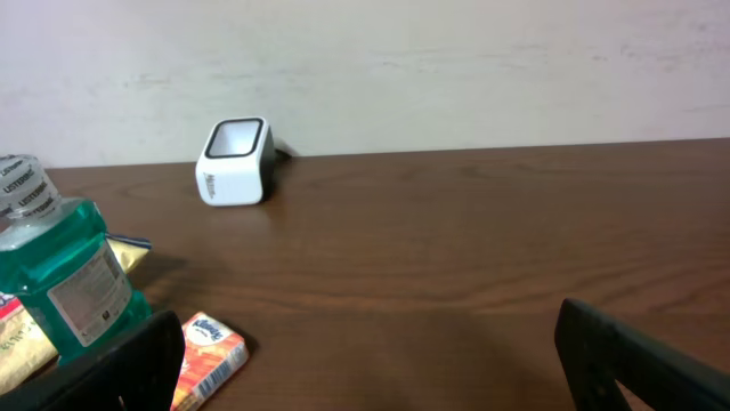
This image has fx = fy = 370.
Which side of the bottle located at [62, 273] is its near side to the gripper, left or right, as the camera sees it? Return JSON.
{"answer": "right"}
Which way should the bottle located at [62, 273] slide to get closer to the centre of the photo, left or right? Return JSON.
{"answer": "right"}
